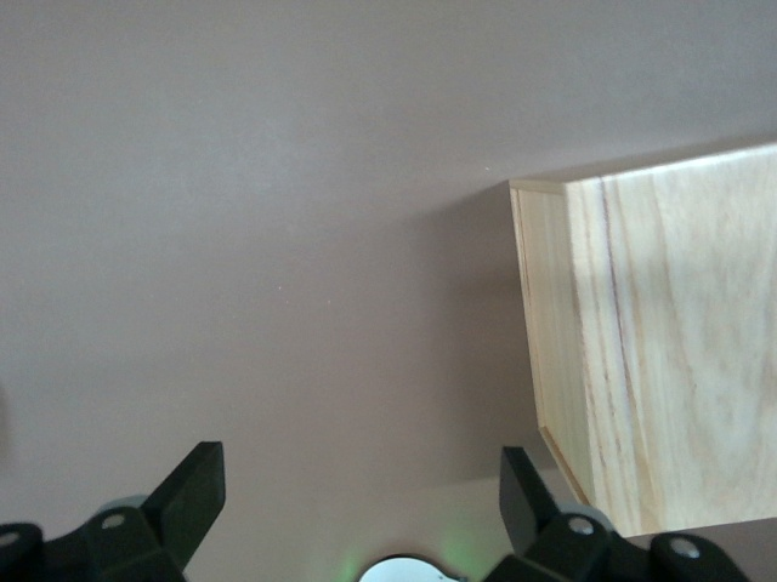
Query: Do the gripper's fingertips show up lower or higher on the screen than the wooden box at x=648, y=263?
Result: Lower.
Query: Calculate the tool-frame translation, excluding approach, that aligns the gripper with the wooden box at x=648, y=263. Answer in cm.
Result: Right by 22.0cm; up by 6.9cm.
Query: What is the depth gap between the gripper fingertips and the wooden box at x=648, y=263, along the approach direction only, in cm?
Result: Around 22.7cm.
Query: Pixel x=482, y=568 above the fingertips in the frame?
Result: No.
